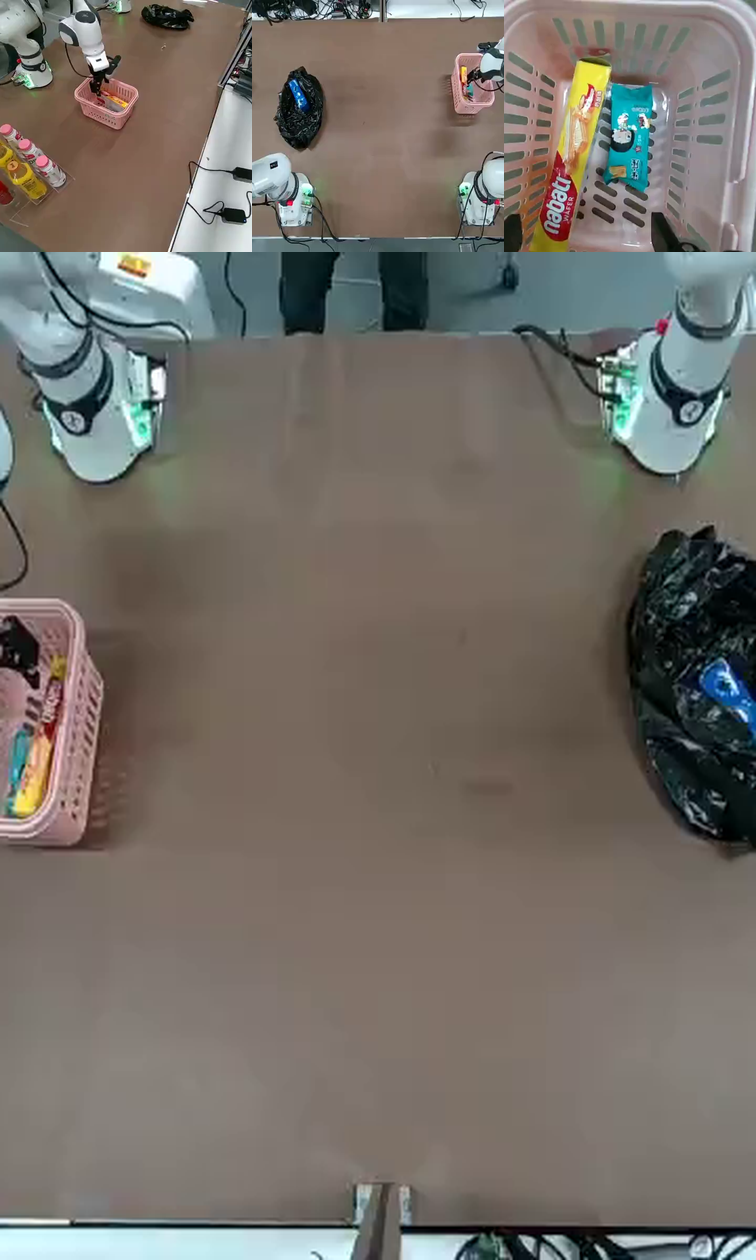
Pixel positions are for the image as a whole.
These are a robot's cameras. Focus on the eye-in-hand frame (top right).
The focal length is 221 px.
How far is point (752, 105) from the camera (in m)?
0.140
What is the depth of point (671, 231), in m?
0.112
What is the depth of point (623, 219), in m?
0.296
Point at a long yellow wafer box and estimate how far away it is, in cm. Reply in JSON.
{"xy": [573, 153], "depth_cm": 20.2}
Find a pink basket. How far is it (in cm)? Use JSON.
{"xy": [750, 74], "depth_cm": 14.1}
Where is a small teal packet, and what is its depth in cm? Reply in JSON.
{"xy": [630, 134], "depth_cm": 25.8}
